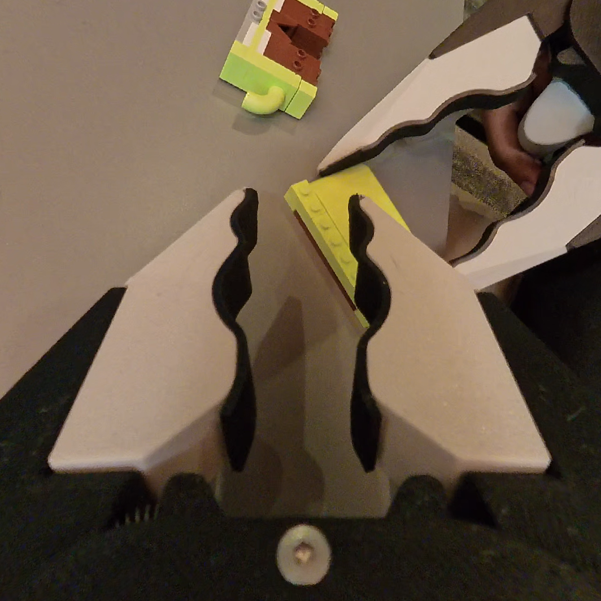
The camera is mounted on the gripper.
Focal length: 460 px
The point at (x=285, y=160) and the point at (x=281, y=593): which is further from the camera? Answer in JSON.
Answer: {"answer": "point at (x=285, y=160)"}
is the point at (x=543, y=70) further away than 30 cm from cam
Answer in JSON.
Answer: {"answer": false}
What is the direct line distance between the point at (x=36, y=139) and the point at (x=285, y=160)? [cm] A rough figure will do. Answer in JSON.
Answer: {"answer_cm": 9}
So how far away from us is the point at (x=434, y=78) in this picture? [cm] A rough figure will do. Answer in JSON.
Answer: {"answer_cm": 17}
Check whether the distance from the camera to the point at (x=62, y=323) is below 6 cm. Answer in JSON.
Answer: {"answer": false}
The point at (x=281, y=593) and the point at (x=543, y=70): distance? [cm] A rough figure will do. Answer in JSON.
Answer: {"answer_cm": 22}
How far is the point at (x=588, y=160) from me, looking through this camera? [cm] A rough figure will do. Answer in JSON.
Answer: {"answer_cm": 16}
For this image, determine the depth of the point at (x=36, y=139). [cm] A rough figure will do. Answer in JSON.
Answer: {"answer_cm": 15}
